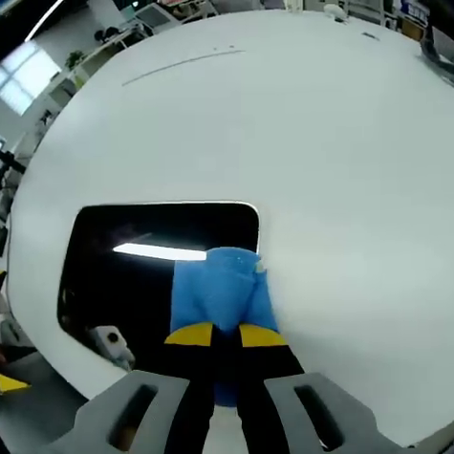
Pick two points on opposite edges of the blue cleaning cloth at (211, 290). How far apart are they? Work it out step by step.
True size ~ 6.0 cm
Opposite edges: (172, 290), (268, 290)
Apparent size = 268 - 172 = 96 px
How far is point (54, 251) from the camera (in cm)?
22.6
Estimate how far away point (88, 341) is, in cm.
15.9
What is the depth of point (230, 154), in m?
0.18
